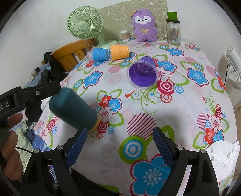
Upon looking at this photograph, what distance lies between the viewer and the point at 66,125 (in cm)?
23.7

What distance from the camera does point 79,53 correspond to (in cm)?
70.6

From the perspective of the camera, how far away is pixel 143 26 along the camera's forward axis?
0.359 metres

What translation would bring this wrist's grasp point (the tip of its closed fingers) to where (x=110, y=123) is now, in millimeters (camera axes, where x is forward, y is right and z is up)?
(74, -20, -9)

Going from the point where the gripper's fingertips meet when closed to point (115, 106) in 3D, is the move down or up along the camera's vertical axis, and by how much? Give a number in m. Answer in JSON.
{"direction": "up", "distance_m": 0.028}

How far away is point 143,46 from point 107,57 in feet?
0.628

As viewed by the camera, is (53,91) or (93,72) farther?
(93,72)

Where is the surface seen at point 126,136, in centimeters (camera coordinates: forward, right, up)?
(17.7, 1.4, -6.5)

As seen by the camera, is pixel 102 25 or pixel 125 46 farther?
pixel 102 25

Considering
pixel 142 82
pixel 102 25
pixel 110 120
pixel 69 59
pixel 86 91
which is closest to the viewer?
pixel 110 120

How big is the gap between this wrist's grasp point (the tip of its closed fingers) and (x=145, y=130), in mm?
68

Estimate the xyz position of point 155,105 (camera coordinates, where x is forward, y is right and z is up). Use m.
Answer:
(0.196, 0.080, -0.006)

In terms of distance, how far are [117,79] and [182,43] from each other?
0.447 m

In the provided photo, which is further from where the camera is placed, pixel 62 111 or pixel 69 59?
pixel 69 59

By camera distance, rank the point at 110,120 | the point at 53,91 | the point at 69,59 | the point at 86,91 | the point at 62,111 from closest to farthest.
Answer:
the point at 53,91 → the point at 62,111 → the point at 110,120 → the point at 86,91 → the point at 69,59

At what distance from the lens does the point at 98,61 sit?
0.403 meters

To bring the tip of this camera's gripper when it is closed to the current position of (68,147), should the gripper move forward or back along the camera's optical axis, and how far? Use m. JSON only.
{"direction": "back", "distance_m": 0.059}

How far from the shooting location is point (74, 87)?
343 millimetres

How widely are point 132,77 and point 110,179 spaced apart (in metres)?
0.243

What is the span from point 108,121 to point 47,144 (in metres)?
0.233

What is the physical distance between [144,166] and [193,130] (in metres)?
0.118

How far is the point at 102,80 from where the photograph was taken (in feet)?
1.014

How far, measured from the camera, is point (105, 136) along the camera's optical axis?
18.9 cm

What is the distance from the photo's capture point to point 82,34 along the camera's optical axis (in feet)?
1.237

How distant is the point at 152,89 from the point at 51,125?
35.0cm

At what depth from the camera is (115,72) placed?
0.312 m

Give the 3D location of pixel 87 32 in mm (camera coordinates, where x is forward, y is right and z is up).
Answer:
(373, -170, 376)
